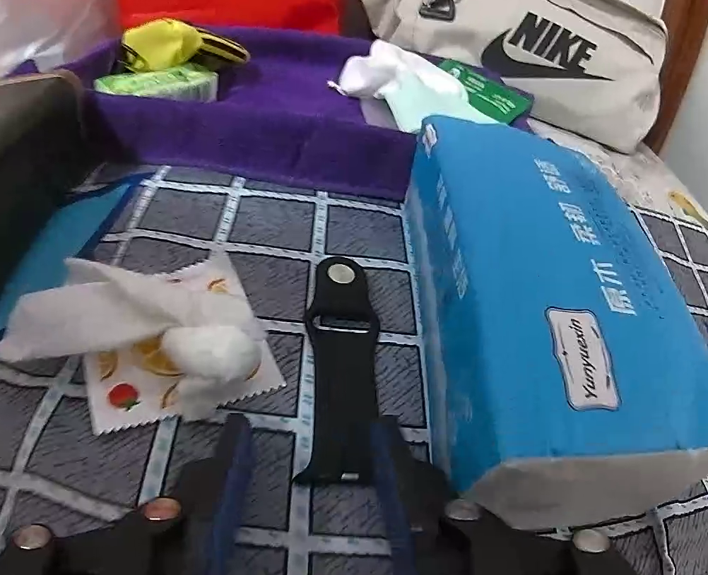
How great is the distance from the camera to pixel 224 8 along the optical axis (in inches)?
13.36

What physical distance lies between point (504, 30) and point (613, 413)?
1.221ft

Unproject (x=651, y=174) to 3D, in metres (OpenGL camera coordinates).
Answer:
(0.322, 0.126, -0.378)

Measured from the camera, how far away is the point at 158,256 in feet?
0.553

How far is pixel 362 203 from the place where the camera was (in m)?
0.217

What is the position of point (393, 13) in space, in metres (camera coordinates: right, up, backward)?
(0.045, 0.269, -0.365)

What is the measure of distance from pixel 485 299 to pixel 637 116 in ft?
1.402

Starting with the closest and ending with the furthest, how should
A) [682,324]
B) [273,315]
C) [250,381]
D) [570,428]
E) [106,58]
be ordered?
[570,428] < [682,324] < [250,381] < [273,315] < [106,58]

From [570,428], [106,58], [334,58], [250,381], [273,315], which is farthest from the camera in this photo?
[334,58]

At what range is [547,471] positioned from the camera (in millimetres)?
77

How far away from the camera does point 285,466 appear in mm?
119

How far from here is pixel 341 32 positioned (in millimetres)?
378

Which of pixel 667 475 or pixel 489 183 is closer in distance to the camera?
pixel 667 475

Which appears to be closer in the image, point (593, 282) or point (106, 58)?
point (593, 282)

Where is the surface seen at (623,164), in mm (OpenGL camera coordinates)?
(272, 126, -364)

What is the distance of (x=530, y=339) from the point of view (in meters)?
0.094

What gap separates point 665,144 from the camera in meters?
0.538

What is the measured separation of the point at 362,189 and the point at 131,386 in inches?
5.62

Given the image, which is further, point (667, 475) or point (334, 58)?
point (334, 58)

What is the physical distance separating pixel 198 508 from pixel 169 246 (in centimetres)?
12.8

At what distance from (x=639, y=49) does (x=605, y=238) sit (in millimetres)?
401

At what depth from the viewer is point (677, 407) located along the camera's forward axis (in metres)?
0.083

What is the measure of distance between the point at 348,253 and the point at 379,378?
6.3cm
